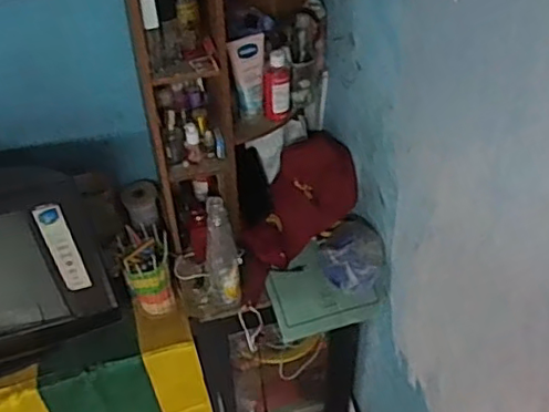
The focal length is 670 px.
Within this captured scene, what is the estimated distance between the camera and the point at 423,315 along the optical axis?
4.006 ft

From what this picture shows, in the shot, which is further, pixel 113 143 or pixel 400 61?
pixel 113 143

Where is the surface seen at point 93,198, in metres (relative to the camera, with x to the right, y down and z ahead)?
(-0.404, -0.016, 1.490)

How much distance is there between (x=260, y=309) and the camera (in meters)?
1.39

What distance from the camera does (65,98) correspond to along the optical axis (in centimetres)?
140.5

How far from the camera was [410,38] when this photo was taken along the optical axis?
3.408ft

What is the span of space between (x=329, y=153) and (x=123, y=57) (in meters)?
0.49

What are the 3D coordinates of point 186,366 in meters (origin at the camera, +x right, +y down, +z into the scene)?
(-0.190, 0.345, 1.441)

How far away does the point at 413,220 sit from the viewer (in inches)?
46.35

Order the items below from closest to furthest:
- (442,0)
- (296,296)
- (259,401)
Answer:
(442,0), (296,296), (259,401)

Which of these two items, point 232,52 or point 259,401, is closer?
point 232,52

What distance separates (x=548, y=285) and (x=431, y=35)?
39.6 centimetres

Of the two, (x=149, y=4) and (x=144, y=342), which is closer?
(x=149, y=4)

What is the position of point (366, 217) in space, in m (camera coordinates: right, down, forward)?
(0.193, 0.024, 1.386)

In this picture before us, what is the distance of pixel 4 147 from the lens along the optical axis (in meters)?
1.35

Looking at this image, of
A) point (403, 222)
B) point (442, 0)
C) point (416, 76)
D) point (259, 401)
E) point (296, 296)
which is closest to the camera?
point (442, 0)

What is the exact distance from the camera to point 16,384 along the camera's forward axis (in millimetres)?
1337

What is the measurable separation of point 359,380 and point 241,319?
506mm

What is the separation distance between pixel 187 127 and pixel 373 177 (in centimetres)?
38.0

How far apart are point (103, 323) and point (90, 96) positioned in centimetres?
47.9

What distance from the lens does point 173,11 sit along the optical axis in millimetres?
1134

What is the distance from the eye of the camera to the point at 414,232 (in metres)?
1.18

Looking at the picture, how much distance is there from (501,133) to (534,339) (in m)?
0.27
